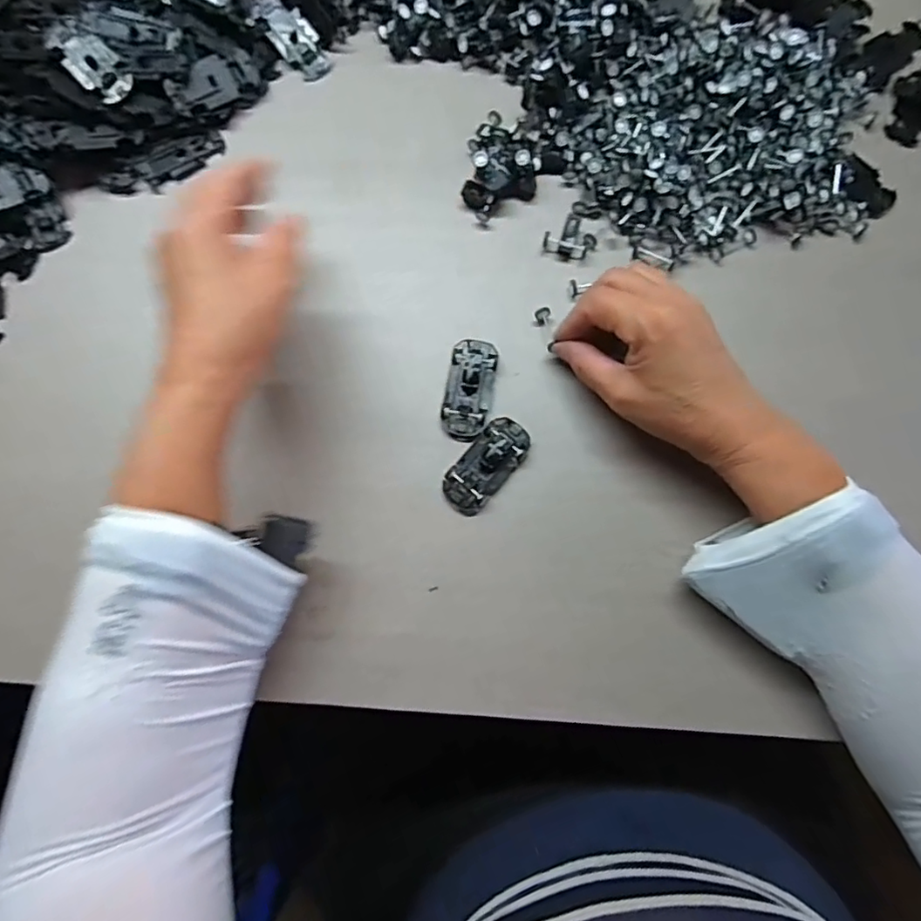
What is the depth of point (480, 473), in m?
0.353
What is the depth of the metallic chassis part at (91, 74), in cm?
39.7
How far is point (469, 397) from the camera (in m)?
0.364
